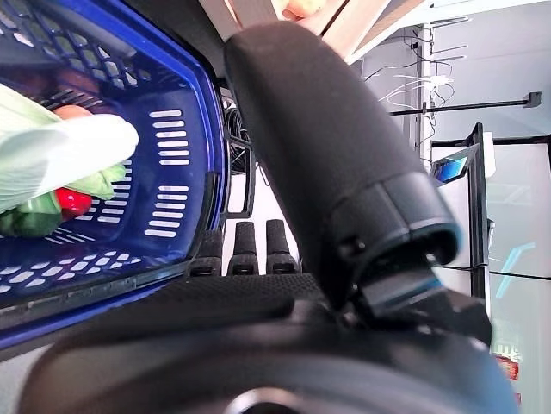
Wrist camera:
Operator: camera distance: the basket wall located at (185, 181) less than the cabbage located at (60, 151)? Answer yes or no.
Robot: no
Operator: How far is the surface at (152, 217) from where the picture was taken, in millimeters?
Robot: ~404 millimeters
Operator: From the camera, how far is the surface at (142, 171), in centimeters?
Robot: ~41.6 centimeters
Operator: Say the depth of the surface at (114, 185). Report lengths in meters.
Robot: ~0.417 meters
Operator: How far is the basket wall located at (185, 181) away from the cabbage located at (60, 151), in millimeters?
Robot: ~152 millimeters
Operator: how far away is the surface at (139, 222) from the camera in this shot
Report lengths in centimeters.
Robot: ~40.9 centimeters
